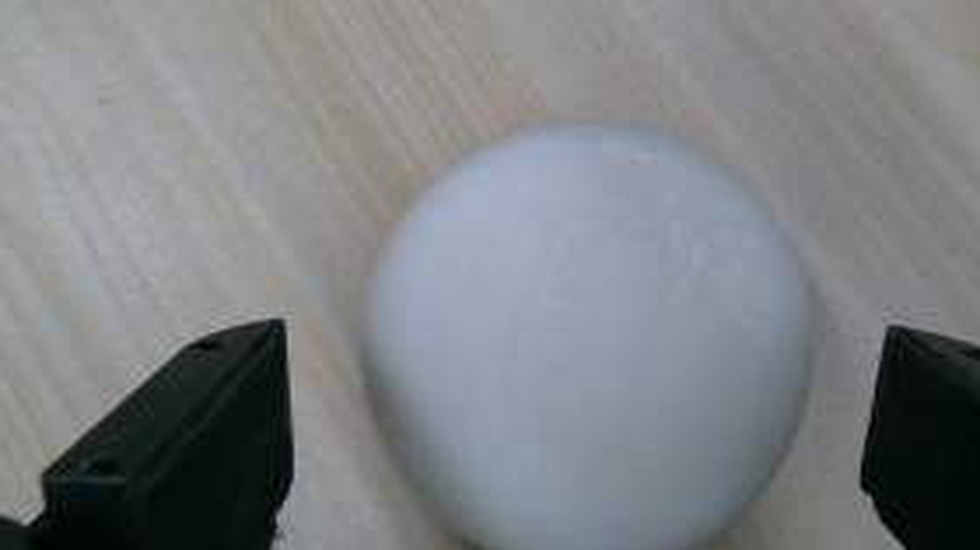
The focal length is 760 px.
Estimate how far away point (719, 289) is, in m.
0.105
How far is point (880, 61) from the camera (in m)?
0.144
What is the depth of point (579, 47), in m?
0.143
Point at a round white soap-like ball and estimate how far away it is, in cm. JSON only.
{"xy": [589, 345], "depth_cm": 10.4}
